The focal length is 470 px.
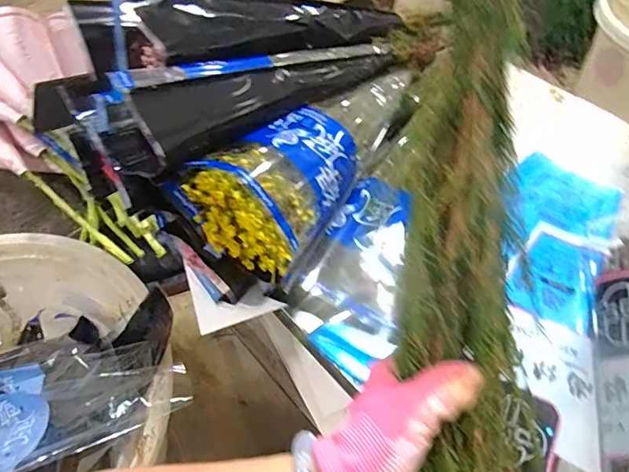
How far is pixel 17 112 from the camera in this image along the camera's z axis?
143.4 centimetres

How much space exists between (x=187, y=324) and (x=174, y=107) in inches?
39.86

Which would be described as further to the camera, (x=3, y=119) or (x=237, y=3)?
(x=3, y=119)

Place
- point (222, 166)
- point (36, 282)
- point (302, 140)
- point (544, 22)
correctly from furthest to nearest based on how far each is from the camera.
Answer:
point (544, 22), point (36, 282), point (302, 140), point (222, 166)

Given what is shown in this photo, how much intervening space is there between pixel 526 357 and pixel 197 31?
658 millimetres

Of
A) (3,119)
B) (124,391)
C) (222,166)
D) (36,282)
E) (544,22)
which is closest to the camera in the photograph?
(222,166)

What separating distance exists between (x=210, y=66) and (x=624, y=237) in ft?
2.138

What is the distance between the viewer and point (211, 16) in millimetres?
688

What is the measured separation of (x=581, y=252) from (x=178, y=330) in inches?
44.77

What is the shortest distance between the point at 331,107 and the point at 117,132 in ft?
1.121

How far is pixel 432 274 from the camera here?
270 millimetres

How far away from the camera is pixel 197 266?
29.83 inches

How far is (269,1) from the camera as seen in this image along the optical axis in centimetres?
77.0

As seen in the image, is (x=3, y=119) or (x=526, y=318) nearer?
(x=526, y=318)

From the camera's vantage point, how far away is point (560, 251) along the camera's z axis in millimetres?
777

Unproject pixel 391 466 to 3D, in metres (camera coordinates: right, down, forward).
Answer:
(0.041, 0.121, 0.250)

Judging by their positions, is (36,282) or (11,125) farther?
(11,125)

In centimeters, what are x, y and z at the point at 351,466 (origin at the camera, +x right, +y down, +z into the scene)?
(2.0, 12.6, 25.8)

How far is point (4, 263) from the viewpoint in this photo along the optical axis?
1.026 meters

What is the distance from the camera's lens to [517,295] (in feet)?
2.416

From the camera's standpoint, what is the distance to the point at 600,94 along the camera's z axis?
1.722 metres

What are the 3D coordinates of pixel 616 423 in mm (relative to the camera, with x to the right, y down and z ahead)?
(367, 228, 587)

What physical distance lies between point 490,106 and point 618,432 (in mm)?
515
